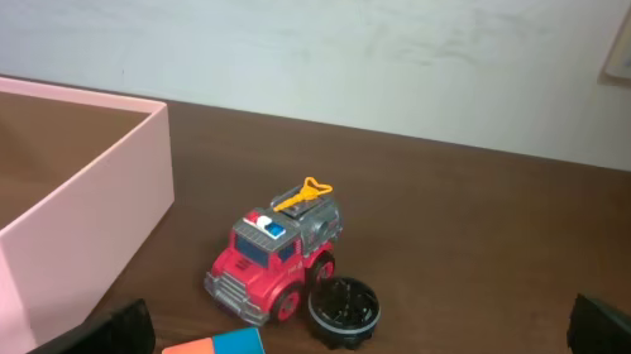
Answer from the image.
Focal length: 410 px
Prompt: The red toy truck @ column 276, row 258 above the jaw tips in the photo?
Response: yes

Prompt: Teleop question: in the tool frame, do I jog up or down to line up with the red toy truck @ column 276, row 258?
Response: down

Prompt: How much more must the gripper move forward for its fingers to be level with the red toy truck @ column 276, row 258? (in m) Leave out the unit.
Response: 0.149

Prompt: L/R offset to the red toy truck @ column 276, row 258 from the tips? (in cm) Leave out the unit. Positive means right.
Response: -5.0

